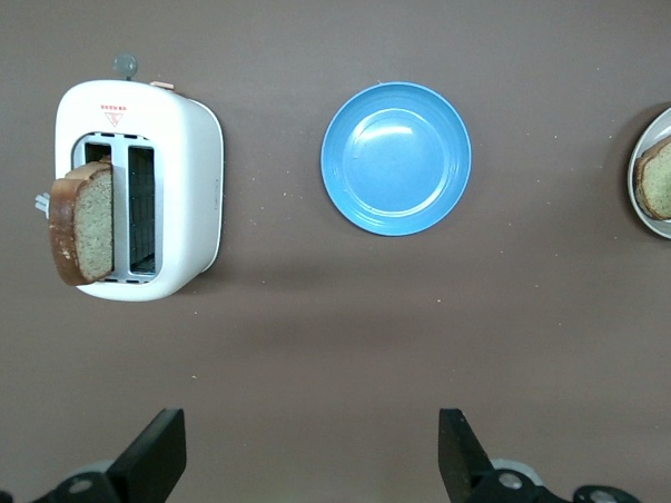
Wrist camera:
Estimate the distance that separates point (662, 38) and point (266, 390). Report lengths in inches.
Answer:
About 29.1 in
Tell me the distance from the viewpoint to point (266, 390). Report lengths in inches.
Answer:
About 25.7 in
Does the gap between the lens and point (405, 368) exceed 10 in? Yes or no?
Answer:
Yes
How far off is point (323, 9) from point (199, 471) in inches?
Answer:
About 27.5 in
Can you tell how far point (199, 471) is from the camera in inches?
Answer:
About 26.7 in
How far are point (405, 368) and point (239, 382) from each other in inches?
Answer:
About 9.9 in
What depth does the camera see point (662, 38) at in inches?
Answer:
About 22.5 in
